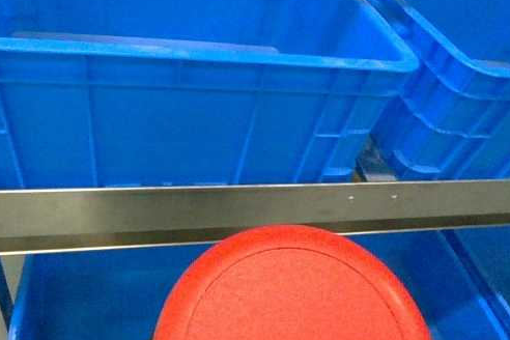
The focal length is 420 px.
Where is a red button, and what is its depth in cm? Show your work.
Location: (294, 328)
Edge pixels: (159, 320), (424, 320)
Size in the image = 424 − 159 = 265 px
True size ≈ 4.4 cm
Depth = focal length × true size ÷ size in the image = 420 × 4.4 ÷ 265 = 7.0 cm
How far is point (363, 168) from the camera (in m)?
0.47
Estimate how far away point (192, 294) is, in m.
0.07
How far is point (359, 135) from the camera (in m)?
0.41
